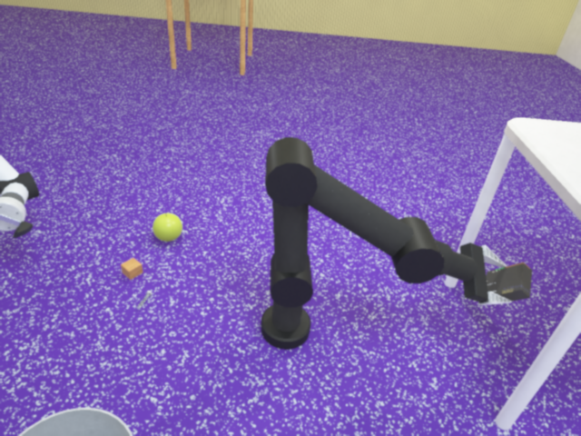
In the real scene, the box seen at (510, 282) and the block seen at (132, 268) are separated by 85.9 centimetres, point to point.
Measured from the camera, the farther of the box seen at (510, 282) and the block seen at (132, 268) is the block.
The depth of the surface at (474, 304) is 108.3 centimetres.
